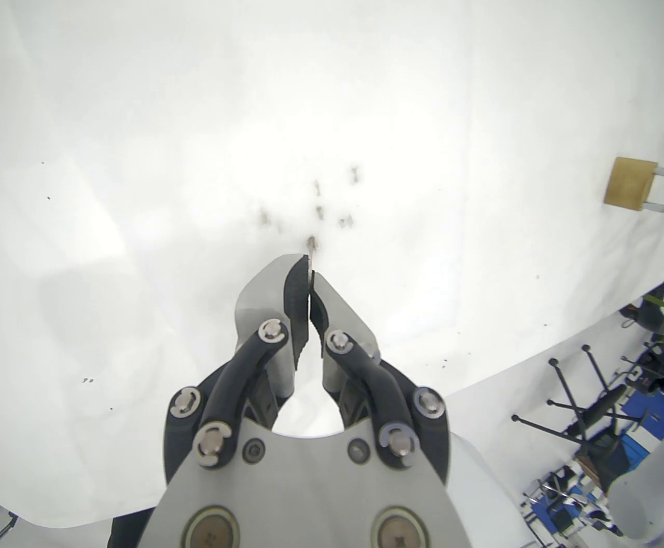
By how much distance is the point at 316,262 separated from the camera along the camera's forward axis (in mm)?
158

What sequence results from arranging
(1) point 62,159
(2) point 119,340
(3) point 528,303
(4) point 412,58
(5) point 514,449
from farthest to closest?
(5) point 514,449, (3) point 528,303, (2) point 119,340, (4) point 412,58, (1) point 62,159

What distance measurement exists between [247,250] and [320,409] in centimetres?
17.1

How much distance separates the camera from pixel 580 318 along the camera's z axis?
12.36 inches

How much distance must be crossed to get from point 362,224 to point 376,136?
49 mm

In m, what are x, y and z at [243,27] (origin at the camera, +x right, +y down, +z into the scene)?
(-0.030, -0.105, 0.097)

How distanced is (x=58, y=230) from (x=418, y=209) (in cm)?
20.0

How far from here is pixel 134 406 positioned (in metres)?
0.168

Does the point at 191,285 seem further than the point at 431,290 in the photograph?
No

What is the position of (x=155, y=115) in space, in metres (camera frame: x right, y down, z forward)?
(-0.068, -0.069, 0.102)

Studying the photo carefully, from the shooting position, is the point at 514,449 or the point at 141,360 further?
the point at 514,449

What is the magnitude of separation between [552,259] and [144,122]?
34.5cm

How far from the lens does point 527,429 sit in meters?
2.290

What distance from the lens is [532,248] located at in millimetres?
220

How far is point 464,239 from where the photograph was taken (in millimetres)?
189

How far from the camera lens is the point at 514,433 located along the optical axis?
2.231 metres

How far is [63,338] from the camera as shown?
13.2cm
